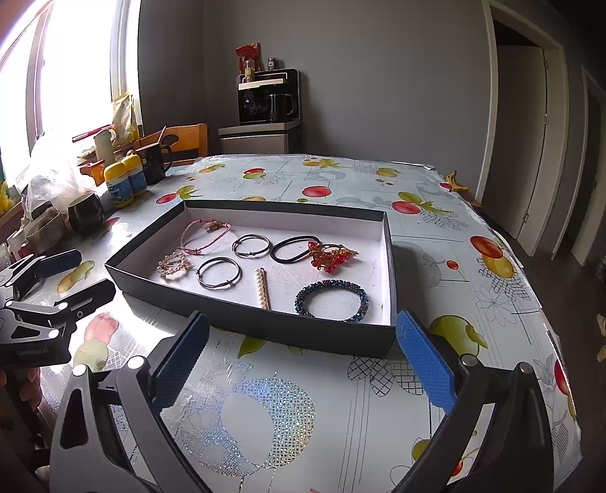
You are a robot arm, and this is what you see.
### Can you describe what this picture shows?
A shallow open box of hair ties, clips and bracelet-like bands sits on a table with a fruit-patterned tablecloth, with gripper fingers in front and a grey-walled room behind.

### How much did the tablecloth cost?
Can't tell from the photo.

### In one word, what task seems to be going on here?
Sorting

### Find the real distance, not the image one, between the pearl bar clip @ <263, 288> and the red bead clip @ <331, 256>.
Close to 7.7 centimeters.

